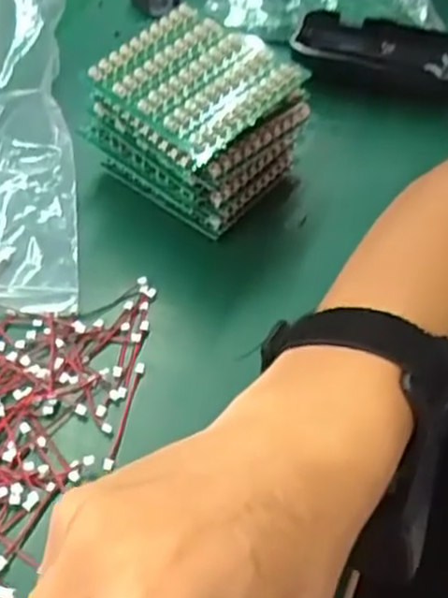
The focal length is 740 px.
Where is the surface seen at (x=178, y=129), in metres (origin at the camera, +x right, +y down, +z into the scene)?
(-0.023, -0.082, 0.371)

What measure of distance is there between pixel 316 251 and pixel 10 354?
186mm

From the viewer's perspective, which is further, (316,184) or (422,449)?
(316,184)

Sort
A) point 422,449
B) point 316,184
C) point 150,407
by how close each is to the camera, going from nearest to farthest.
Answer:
point 422,449 < point 150,407 < point 316,184

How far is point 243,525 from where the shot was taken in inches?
7.40

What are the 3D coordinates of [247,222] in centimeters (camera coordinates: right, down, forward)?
(1.2, -4.2, 42.5)

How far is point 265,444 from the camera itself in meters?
0.218

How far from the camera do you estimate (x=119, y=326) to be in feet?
1.246

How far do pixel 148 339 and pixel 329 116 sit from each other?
0.674ft

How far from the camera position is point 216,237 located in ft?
1.369

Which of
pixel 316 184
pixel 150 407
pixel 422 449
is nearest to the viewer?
pixel 422 449

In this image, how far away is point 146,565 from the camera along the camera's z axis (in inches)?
6.66

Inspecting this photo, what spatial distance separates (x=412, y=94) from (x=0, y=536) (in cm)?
37.0

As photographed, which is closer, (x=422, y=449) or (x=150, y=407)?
(x=422, y=449)

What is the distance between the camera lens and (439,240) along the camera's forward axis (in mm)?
324

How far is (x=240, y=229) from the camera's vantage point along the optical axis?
42.5 cm

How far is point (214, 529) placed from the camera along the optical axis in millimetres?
183

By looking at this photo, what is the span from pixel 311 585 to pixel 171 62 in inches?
11.34

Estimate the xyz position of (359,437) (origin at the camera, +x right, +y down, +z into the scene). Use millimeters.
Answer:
(41, 43, 225)

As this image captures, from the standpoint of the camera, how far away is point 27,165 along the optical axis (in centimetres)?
43.9

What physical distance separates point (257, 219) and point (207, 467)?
0.240 m
